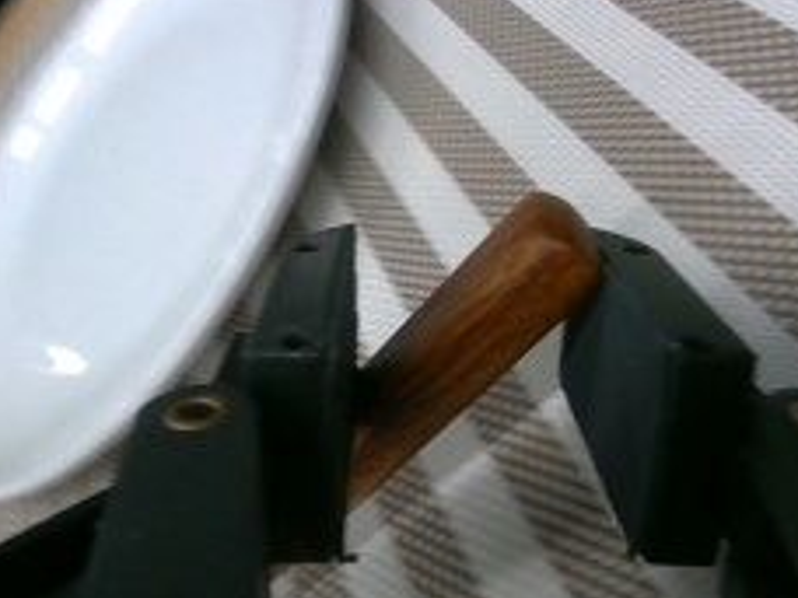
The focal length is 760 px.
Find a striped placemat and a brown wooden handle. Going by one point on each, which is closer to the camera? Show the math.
Striped placemat: pixel (638, 54), depth ≈ 13.8 cm
Brown wooden handle: pixel (526, 278), depth ≈ 8.6 cm
Comparison: 8.6 < 13.8
Closer: brown wooden handle
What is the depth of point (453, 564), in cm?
11.9
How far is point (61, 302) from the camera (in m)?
0.240
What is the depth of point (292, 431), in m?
0.075
